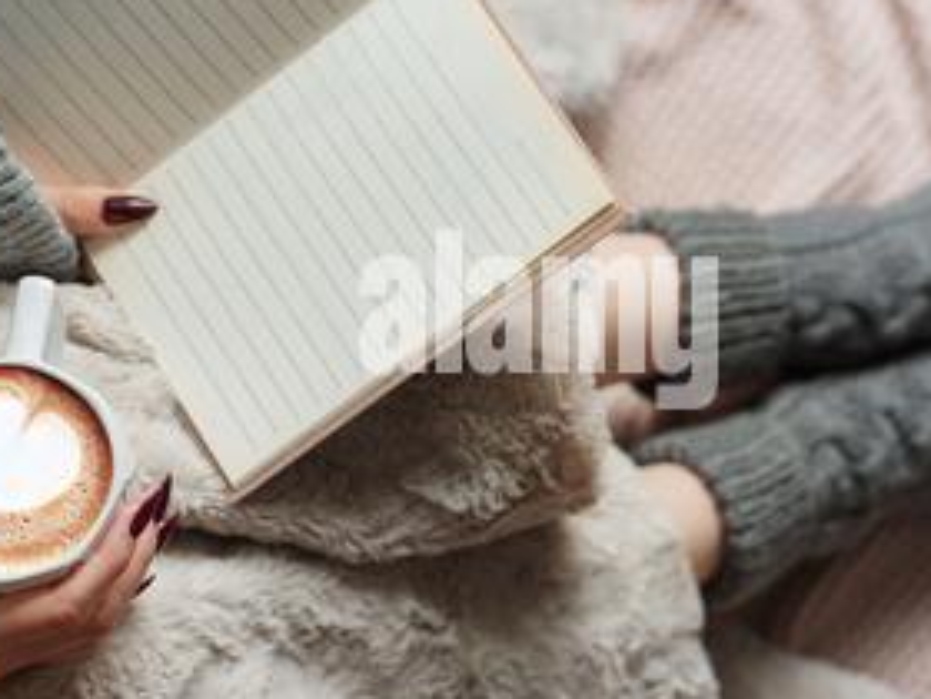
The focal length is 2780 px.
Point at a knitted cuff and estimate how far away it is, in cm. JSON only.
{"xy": [753, 500], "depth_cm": 137.9}
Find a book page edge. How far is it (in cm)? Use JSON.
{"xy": [427, 354], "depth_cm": 111.4}
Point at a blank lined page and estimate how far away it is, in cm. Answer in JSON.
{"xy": [340, 208], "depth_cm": 115.2}
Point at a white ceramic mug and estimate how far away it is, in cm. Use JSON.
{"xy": [41, 361], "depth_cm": 108.0}
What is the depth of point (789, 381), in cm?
147.1
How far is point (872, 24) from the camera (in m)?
1.492
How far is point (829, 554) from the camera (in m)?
1.464
